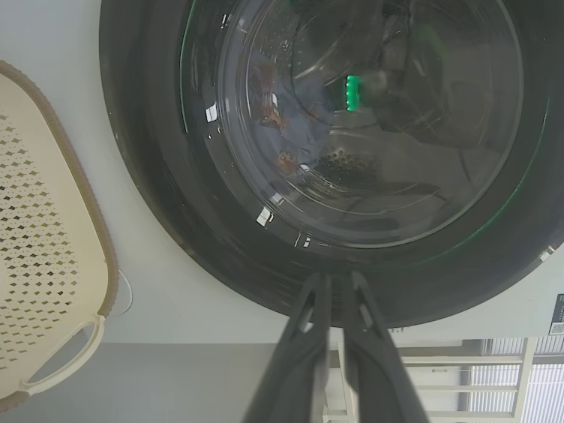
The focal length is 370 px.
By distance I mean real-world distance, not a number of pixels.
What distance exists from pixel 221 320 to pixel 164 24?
0.352 metres

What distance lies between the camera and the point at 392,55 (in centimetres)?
36.4

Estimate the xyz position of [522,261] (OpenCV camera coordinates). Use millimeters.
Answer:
(251, 51, 342)

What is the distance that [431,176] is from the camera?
379 millimetres

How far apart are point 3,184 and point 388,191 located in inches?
17.42

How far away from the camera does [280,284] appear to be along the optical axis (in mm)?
419

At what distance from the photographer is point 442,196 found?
1.230 feet

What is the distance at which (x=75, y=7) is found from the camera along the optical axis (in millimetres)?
391

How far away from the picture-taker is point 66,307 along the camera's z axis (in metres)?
0.474

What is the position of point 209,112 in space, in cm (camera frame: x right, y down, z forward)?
(-6.9, -9.7, 38.8)

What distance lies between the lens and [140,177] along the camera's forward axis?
1.330 ft

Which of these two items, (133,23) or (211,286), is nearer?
(133,23)

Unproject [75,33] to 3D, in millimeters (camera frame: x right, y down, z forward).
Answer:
(-198, -173, 401)

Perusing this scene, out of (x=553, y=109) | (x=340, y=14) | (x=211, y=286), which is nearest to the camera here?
(x=553, y=109)

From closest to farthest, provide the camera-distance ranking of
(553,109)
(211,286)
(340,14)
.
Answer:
(553,109) → (340,14) → (211,286)

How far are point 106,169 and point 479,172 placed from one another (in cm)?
41.2

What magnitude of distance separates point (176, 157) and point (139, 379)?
52.9 cm

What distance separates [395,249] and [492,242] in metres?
0.103

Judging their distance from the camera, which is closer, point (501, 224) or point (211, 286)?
point (501, 224)

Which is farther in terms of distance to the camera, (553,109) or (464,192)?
(464,192)

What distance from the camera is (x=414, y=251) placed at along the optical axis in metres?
0.387

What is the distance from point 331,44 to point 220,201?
0.195 m

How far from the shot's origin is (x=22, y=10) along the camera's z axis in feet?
1.331
